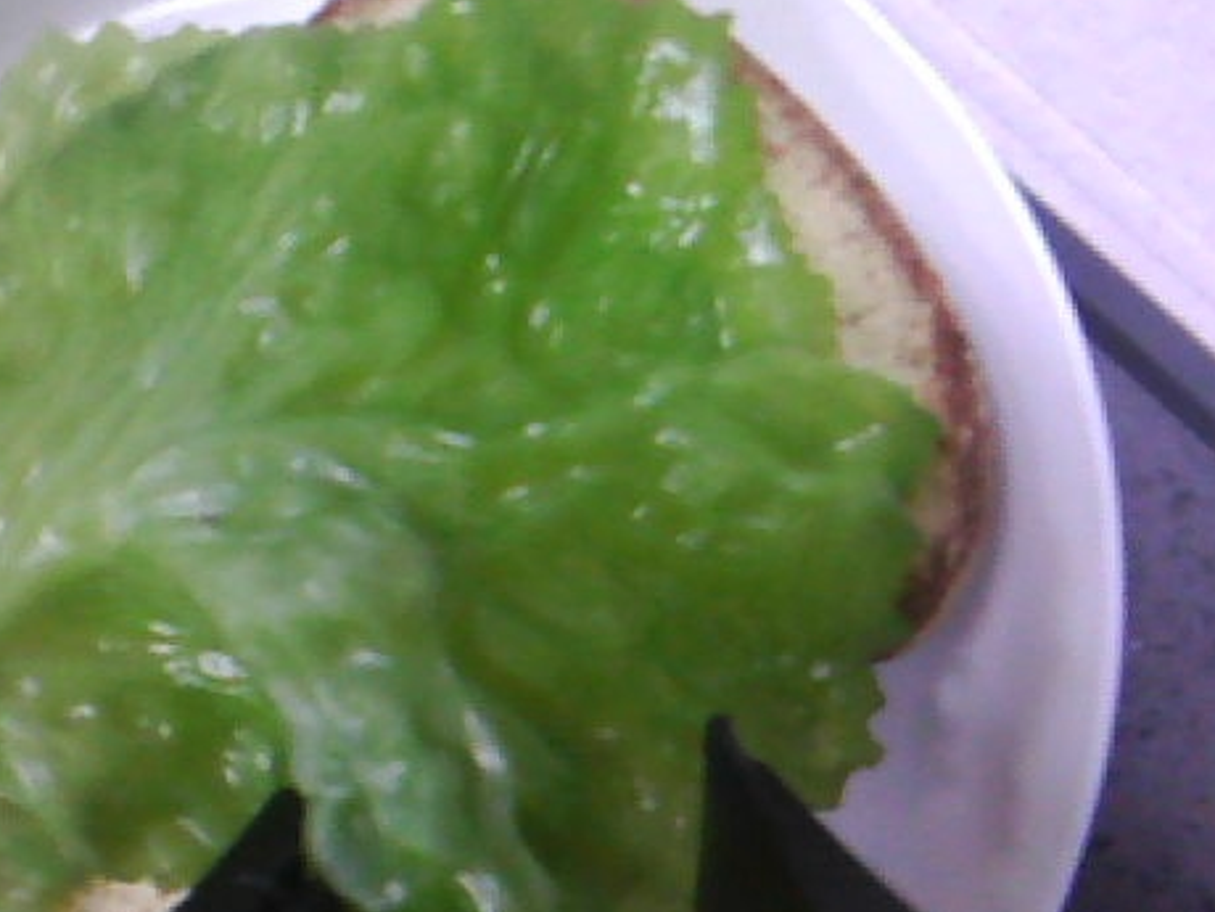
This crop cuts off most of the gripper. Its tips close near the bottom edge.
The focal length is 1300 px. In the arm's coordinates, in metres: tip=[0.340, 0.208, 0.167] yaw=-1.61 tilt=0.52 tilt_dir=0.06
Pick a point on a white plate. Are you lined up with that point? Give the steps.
White plate: pixel (997, 722)
Spot straight below the gripper: (532, 877)
Gap right in the picture ≈ 0.051 m
Gap up in the picture ≈ 0.012 m
Picture right, in the arm's axes = (cos(yaw), sin(yaw)) = (cos(-1.61), sin(-1.61)) = (-0.039, -0.999)
Picture up, in the arm's axes = (-sin(yaw), cos(yaw)) = (0.999, -0.039)
Move = gap right × picture right + gap up × picture up = 0.051 × (-0.039, -0.999) + 0.012 × (0.999, -0.039) = (0.010, -0.051) m
Goal = tip + move = (0.340, 0.208) + (0.010, -0.051) = (0.350, 0.157) m
Distance to move = √(0.010² + (-0.051)²) = 0.052 m
Lined up (within 0.02 m)? 0.052 ≥ 0.02, so no
